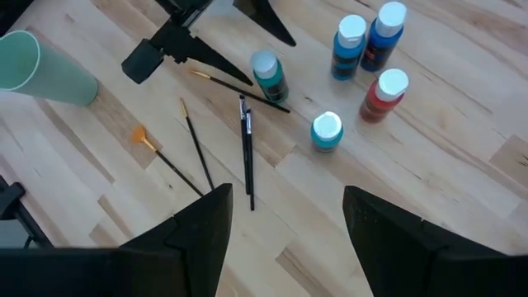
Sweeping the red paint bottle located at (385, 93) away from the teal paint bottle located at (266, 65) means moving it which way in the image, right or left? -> right
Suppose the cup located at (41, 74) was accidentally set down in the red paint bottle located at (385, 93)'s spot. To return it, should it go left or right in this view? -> left
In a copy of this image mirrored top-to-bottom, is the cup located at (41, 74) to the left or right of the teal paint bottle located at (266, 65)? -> left
